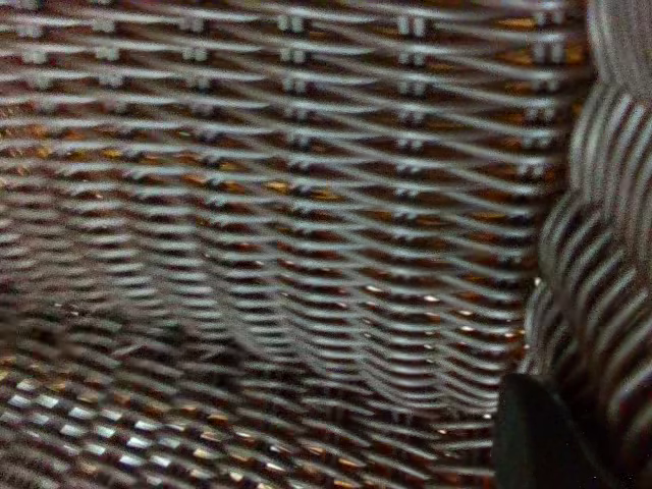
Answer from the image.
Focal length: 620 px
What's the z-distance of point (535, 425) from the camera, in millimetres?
102 millimetres
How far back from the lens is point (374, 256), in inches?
7.0 inches
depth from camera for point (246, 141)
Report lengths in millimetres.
172 millimetres
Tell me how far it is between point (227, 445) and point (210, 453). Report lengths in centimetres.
0.7 centimetres
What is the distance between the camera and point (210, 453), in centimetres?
21.5 centimetres
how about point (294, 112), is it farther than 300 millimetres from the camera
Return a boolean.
false
